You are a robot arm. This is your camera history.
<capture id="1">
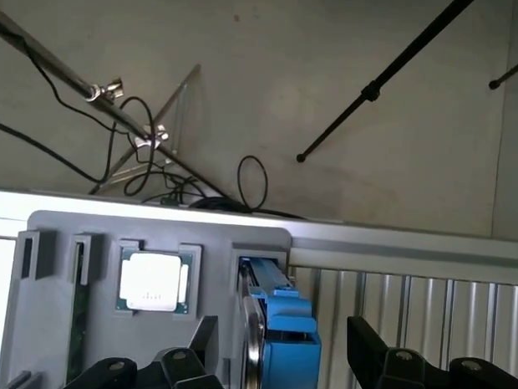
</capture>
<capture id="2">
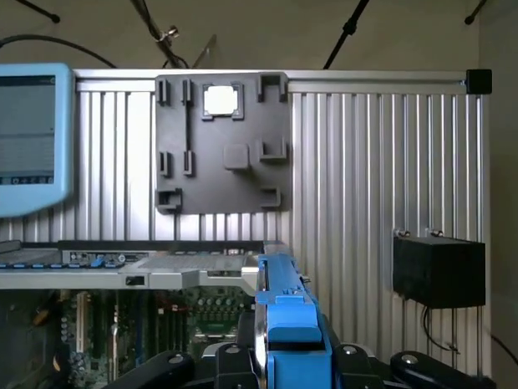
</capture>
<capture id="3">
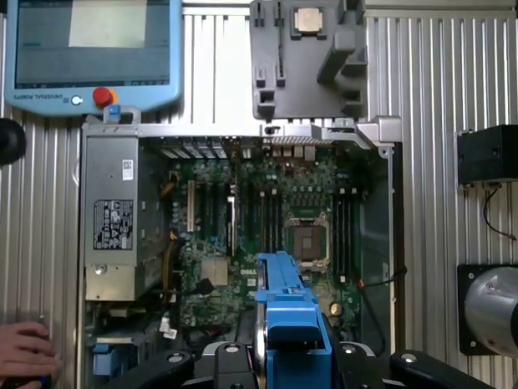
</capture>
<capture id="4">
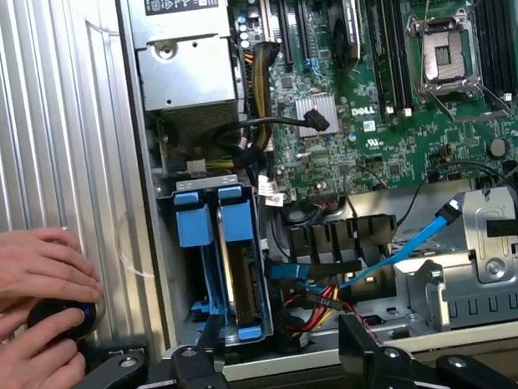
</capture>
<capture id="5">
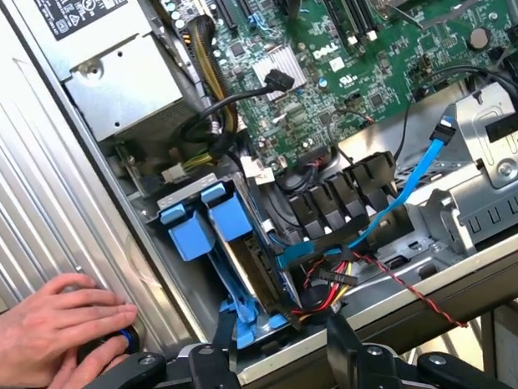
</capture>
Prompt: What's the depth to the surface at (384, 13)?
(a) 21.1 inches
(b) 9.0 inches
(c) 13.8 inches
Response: (c)

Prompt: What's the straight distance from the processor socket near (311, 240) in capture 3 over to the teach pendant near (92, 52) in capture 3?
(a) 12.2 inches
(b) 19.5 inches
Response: (b)

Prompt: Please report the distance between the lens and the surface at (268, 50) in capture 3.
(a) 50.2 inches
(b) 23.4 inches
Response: (b)

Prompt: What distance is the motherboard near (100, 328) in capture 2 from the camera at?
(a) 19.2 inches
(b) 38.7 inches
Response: (a)

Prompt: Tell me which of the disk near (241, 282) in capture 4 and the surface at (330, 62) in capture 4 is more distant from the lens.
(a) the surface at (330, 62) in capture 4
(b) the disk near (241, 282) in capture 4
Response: (a)

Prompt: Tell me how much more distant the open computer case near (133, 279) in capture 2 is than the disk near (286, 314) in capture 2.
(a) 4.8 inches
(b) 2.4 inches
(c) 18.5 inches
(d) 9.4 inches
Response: (d)

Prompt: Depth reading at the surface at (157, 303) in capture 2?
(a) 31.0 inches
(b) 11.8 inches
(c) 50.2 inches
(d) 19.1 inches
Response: (d)

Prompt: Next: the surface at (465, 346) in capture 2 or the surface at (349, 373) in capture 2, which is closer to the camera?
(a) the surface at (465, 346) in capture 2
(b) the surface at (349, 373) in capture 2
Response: (b)

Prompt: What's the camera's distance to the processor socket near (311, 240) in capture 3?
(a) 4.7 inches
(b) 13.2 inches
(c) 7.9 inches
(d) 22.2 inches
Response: (d)

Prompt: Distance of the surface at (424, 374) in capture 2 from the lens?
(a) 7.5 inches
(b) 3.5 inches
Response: (b)

